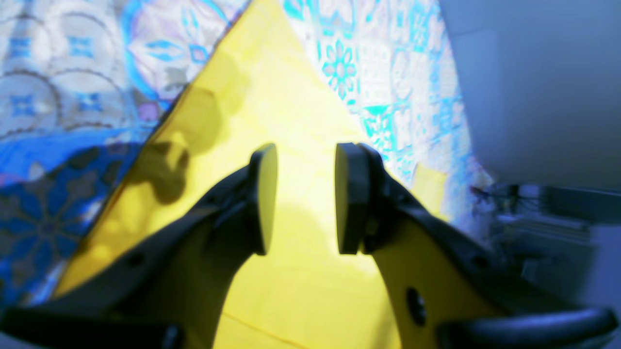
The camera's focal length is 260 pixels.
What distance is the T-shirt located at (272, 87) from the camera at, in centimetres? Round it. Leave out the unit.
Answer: 24
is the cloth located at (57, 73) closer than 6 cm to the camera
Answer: No
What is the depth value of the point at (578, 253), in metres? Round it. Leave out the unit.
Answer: 1.78
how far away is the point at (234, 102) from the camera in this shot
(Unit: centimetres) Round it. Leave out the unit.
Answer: 21
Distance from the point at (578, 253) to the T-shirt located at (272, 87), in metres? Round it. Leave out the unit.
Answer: 2.47
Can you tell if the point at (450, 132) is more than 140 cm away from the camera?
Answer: No
